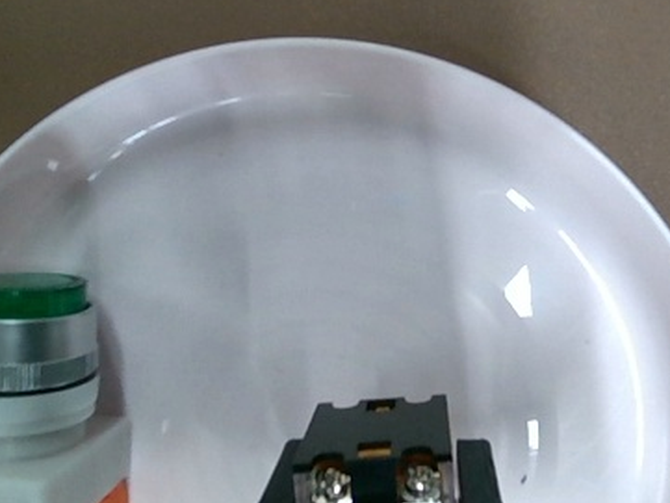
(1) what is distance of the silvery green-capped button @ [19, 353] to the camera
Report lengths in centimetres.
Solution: 15.1 cm
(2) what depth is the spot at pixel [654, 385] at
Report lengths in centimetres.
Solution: 15.6 cm
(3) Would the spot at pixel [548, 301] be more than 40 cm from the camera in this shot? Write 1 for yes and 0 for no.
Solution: 0
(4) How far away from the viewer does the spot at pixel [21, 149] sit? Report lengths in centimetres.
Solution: 15.7 cm
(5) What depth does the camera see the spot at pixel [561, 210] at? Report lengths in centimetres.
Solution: 15.3 cm
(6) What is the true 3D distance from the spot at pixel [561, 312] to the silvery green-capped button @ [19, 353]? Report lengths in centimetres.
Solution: 11.3 cm
